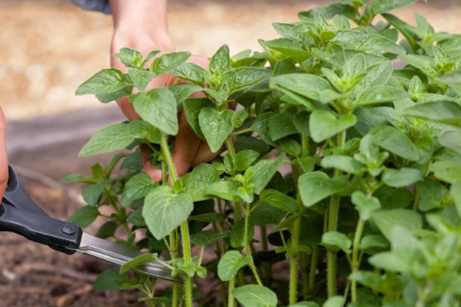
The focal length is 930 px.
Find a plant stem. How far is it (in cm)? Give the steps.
Location: (334, 229)
Edges: (329, 296), (342, 131)
Apparent size = √((342 - 329)² + (296 - 131)²) = 166 px
Actual size ≈ 10.8 cm
Distance from the camera = focal length × actual size / apparent size = 930 × 10.8 / 166 = 60.5 cm
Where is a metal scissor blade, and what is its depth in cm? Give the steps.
Location: (121, 257)
Edges: (81, 241), (182, 280)
Apparent size = √((182 - 81)² + (280 - 241)²) = 108 px
Actual size ≈ 7.7 cm
Distance from the camera = focal length × actual size / apparent size = 930 × 7.7 / 108 = 66.3 cm
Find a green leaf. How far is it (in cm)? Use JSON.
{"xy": [437, 112], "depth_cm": 52.2}
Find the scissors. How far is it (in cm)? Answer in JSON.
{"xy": [36, 228], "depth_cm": 64.4}
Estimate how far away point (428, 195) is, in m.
0.561
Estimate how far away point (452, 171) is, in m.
0.531
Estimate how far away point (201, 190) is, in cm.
60.0
